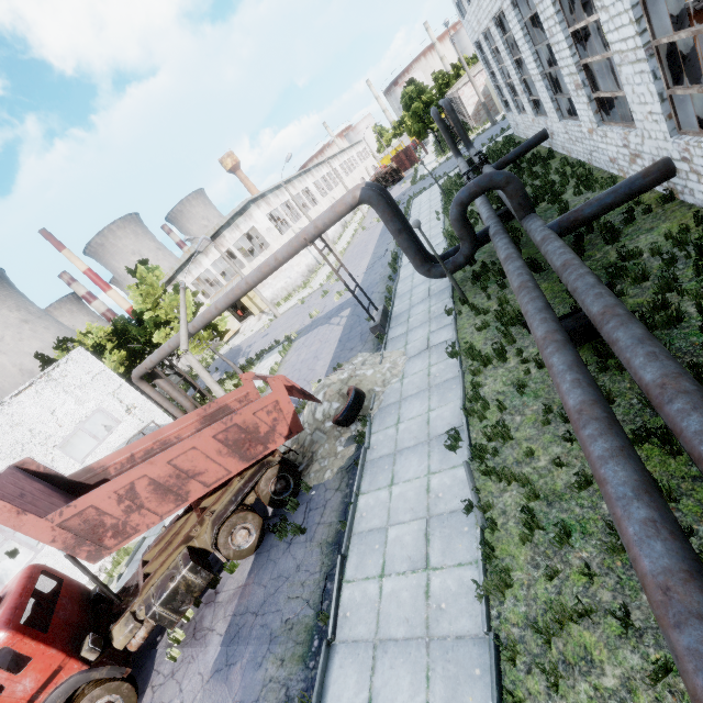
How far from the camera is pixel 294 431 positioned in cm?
1016

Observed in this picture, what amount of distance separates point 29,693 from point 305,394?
8410mm

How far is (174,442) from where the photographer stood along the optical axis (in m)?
11.2

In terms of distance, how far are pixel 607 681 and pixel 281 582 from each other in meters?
6.50

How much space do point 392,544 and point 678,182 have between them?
11365mm

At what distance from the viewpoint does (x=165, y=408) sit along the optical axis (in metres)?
21.0

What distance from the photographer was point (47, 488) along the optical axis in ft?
30.5

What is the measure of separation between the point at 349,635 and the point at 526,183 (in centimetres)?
1943

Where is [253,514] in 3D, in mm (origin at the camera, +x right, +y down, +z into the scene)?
(-2707, 4492, 9680)

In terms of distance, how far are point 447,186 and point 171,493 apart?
27.1 metres

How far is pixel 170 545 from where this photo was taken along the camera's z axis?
9.74 meters

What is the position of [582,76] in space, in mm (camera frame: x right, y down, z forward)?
(7452, -8868, 11328)

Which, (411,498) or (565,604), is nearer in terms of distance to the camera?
(565,604)

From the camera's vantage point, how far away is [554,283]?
1016 cm

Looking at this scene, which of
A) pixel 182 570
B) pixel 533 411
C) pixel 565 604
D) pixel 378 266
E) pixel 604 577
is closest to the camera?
pixel 565 604

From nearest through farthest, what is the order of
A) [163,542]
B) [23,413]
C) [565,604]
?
[565,604]
[163,542]
[23,413]

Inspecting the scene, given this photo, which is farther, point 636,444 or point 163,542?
point 163,542

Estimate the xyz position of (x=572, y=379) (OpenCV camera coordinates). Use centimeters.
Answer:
(360, 46, 571)

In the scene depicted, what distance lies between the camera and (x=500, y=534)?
5945 mm

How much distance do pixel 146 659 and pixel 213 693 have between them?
356cm

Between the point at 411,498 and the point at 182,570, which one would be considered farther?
the point at 182,570

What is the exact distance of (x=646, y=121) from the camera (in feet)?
29.4

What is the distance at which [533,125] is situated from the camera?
2058 centimetres
